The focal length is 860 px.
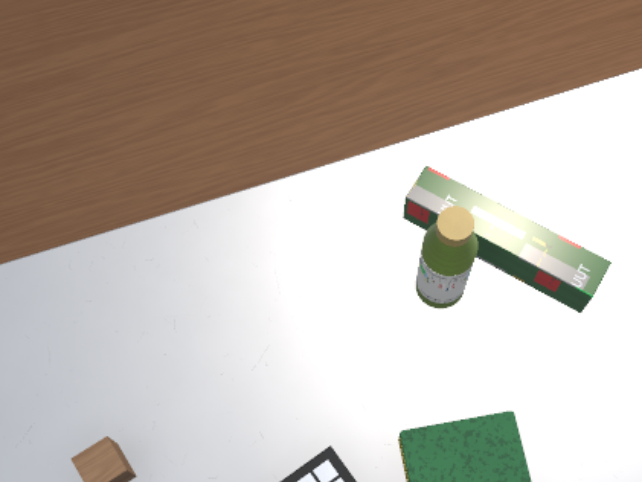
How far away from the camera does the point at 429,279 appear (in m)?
0.749

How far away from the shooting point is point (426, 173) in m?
0.807

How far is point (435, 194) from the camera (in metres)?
0.798

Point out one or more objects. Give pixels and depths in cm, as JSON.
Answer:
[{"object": "bottle", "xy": [447, 258], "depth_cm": 70.4}, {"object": "box", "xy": [511, 240], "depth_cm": 77.6}, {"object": "block", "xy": [104, 467], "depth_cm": 71.5}]

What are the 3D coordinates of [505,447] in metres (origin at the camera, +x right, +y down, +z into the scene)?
(0.158, 0.176, 0.714)

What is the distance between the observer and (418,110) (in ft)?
5.604

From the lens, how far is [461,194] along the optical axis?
0.797 metres

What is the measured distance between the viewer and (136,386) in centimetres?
77.9

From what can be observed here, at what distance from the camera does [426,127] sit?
169.2 centimetres

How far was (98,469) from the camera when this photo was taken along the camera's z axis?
2.345 ft
